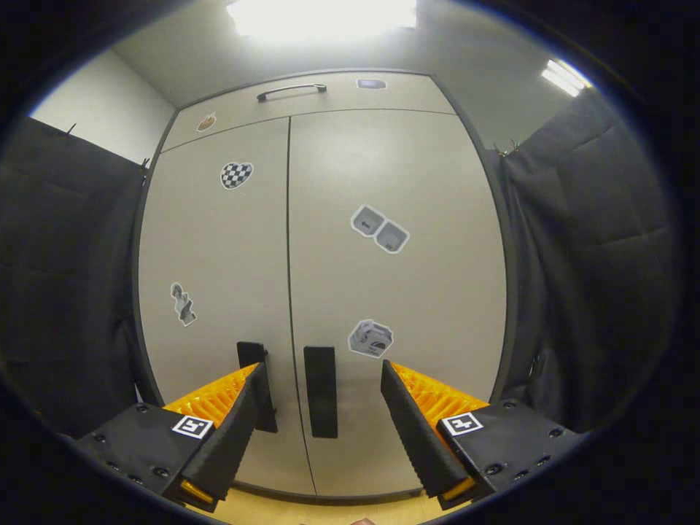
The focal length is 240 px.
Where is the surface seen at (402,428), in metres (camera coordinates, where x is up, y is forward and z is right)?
(-0.093, 0.087, 0.030)

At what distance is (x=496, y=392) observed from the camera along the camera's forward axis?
216 mm

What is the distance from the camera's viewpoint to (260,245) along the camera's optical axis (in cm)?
25.2

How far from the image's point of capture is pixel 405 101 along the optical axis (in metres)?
0.270

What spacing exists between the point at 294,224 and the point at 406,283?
14.3 centimetres

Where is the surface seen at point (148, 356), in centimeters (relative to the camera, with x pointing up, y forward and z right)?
(-17.6, 24.6, -32.6)

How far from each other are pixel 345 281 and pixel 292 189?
0.137 m

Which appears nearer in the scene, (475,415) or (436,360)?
(475,415)

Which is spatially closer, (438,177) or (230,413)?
(230,413)

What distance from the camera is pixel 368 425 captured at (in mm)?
224

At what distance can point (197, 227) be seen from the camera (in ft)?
0.854

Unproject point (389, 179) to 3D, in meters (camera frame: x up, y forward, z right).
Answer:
(0.110, 0.254, 0.048)

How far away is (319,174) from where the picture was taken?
259mm

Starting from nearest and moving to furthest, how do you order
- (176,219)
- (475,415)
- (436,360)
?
(475,415) → (436,360) → (176,219)

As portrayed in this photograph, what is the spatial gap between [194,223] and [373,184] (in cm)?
24.0

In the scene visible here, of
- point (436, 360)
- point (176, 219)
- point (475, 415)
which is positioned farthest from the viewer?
point (176, 219)

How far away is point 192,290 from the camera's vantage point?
0.251 metres

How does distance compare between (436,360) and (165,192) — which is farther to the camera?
(165,192)

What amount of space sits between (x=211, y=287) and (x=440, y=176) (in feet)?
1.051

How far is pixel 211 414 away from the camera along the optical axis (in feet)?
0.223

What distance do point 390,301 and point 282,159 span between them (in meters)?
0.235

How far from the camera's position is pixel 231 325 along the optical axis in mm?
244

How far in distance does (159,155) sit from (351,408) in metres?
0.563
